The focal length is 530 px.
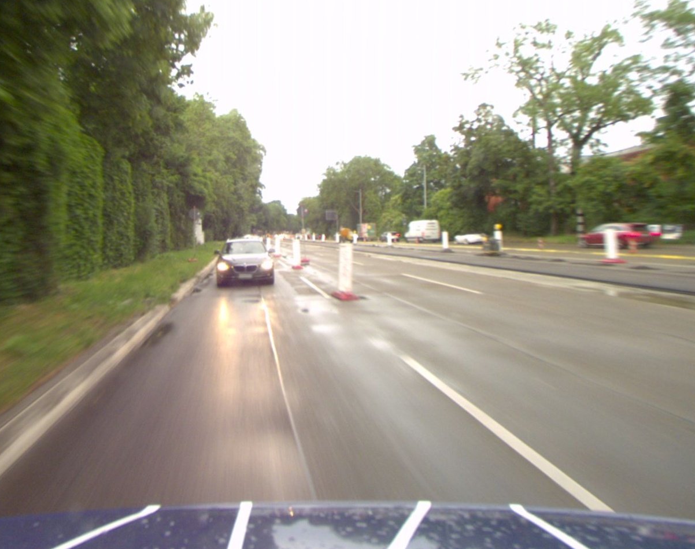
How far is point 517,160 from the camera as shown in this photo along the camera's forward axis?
49.6 m

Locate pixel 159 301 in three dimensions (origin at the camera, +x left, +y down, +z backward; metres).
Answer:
(4.34, 0.63, -11.41)

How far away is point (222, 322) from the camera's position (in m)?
9.90

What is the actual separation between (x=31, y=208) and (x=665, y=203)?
34938 mm

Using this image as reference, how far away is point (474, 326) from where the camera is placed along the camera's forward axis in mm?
9703

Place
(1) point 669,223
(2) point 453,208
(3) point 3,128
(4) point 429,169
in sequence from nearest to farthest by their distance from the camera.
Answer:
(3) point 3,128 < (1) point 669,223 < (2) point 453,208 < (4) point 429,169

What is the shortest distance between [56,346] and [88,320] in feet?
8.64

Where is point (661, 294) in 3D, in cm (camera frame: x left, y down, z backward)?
(-692, 39, -1379)

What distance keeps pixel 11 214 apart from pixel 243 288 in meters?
7.63

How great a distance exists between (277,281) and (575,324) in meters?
10.9

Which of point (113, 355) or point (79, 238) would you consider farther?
point (79, 238)

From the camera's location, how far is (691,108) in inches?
1333

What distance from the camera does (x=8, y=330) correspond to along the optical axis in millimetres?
7721

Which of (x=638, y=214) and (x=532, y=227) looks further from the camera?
(x=532, y=227)

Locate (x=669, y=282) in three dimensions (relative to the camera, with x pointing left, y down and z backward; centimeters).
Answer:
(-818, 14, -1589)

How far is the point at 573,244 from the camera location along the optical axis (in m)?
41.2

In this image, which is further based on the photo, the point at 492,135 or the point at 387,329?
the point at 492,135

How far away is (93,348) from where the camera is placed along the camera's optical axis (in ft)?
22.3

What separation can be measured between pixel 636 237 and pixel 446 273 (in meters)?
10.2

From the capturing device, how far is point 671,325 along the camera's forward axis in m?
9.84

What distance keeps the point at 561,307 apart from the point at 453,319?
2.75 meters

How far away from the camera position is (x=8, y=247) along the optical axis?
895cm

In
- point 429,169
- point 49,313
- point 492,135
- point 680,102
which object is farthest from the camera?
point 429,169
